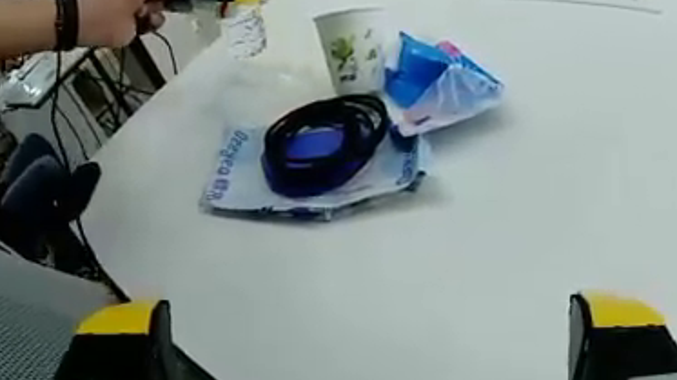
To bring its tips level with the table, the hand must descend 10.0 cm.
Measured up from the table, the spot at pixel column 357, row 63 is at 5.3 cm.
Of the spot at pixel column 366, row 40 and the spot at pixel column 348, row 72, the spot at pixel column 348, row 72 is lower.
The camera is 22.5 cm above the table.
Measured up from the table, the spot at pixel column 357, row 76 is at 4.1 cm.
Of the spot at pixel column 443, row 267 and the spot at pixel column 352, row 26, the spot at pixel column 443, row 267 is lower.
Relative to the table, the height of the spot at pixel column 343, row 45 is 7.2 cm.
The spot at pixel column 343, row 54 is 6.4 cm above the table.
